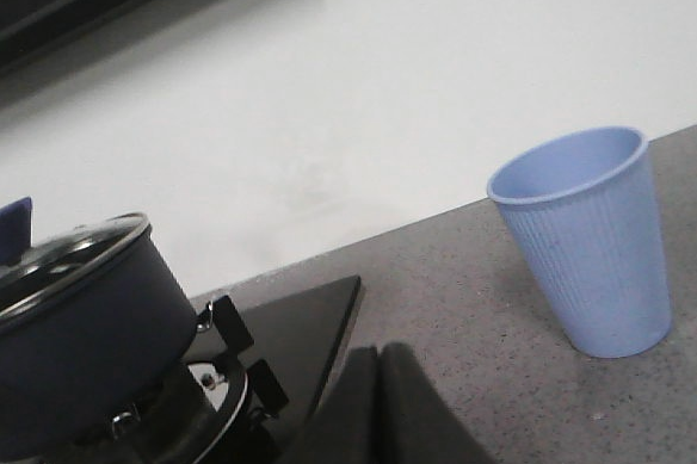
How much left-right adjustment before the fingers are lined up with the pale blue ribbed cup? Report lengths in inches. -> right: 3.8 inches
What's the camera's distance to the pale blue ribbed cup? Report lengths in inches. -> about 11.1 inches
